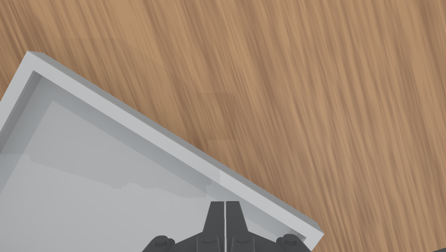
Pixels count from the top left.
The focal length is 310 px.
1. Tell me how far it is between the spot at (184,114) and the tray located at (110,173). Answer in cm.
roughly 5.1 cm
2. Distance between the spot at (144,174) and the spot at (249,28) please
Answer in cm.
roughly 9.5 cm
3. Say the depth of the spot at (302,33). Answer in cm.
roughly 16.1 cm
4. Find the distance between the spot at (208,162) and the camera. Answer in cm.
roughly 15.9 cm
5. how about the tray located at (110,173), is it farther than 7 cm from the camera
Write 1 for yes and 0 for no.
1
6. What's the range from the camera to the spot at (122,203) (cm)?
roughly 17.3 cm
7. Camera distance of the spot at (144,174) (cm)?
roughly 17.0 cm
